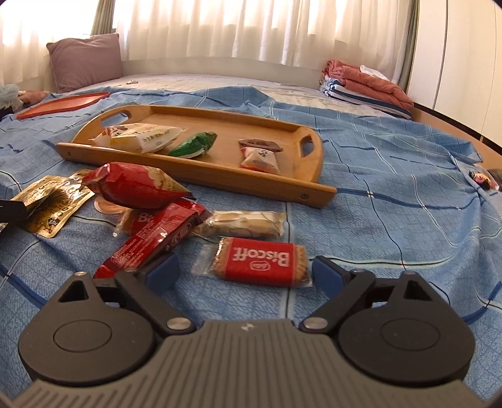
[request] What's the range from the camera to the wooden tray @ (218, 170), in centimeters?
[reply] 23.1
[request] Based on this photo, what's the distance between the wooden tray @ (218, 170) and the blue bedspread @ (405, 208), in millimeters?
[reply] 234
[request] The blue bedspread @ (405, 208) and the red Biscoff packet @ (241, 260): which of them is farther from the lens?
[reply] blue bedspread
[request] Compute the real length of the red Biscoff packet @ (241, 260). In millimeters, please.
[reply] 61
